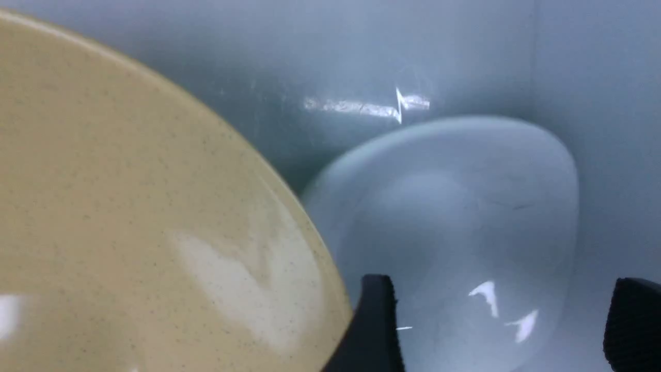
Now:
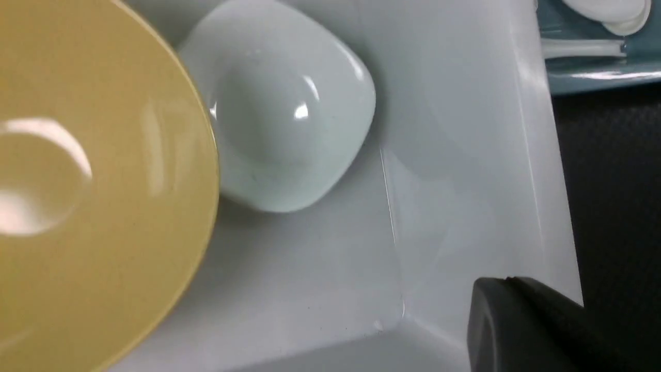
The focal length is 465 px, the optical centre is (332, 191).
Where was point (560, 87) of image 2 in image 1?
out of view
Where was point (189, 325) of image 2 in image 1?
out of view
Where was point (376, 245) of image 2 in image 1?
out of view
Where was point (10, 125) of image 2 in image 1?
out of view
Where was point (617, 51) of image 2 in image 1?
out of view
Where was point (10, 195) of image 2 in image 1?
out of view
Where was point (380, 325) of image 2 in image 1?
out of view
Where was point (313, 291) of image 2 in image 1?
out of view
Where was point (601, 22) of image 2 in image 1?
out of view
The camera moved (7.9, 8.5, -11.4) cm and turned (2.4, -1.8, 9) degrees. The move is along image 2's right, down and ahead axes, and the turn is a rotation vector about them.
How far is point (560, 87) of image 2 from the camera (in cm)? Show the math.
Same point in image 1: out of view, so can't triangulate
Depth by eye ~ 29.8 cm
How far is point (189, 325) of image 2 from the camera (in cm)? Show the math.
Same point in image 1: out of view, so can't triangulate
Depth by eye ~ 31.5 cm
